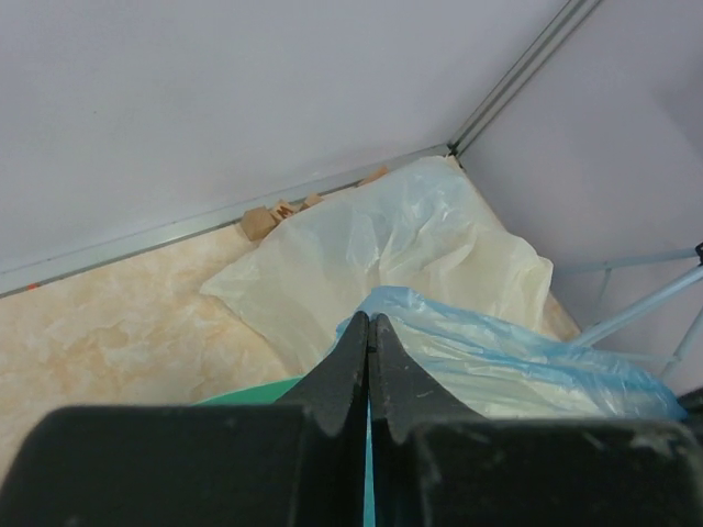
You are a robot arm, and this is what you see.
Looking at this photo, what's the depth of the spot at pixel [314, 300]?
around 0.534 meters

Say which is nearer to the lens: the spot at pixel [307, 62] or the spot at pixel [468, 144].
the spot at pixel [307, 62]

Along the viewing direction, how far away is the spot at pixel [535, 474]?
around 0.030 meters

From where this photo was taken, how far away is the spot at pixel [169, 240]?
around 0.586 meters

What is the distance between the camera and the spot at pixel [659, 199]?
around 0.703 meters

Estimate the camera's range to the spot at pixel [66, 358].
around 0.475 meters

